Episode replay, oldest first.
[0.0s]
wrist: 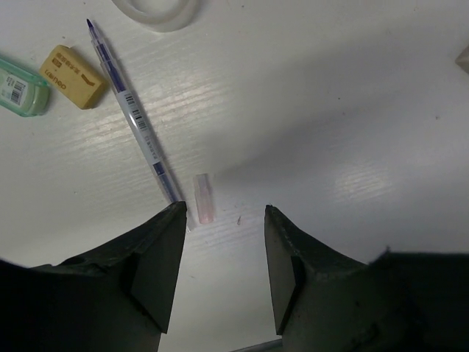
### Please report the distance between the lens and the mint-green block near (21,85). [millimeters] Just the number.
171

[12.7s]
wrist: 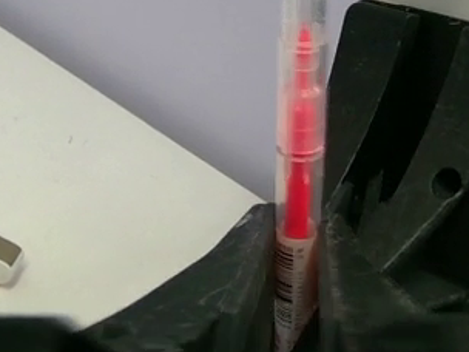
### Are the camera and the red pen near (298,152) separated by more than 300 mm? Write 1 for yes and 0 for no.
0

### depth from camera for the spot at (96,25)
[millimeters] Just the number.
859

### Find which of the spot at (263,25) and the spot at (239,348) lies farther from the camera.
spot at (263,25)

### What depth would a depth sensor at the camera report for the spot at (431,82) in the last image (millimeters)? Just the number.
173

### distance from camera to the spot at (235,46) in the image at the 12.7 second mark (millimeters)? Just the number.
796

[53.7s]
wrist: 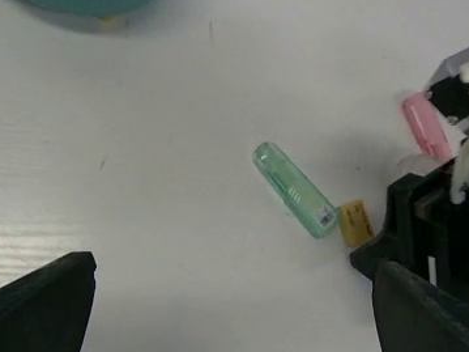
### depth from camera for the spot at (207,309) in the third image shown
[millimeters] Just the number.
356

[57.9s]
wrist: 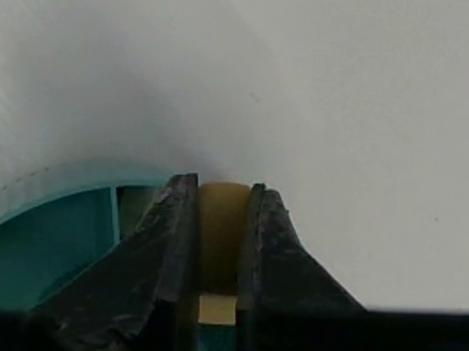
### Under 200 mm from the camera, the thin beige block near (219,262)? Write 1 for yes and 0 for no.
1

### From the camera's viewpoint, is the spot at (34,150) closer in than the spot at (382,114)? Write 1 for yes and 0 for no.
1

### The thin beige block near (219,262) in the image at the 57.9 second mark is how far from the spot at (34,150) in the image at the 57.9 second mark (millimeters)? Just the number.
195

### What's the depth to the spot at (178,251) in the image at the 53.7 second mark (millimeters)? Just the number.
358

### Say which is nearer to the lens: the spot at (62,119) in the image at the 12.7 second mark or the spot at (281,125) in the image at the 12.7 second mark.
spot at (281,125) in the image at the 12.7 second mark

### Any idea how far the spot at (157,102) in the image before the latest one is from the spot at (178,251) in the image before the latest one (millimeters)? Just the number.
108

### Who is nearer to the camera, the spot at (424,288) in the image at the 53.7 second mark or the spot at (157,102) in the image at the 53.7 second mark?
spot at (424,288) in the image at the 53.7 second mark

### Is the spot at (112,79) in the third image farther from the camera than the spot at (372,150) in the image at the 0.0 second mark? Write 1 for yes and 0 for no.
1

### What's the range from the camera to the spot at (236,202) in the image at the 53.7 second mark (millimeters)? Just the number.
382

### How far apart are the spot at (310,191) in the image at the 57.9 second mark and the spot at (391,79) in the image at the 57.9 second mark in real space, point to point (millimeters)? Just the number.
69

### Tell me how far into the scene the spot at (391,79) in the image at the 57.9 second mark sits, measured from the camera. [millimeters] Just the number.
344

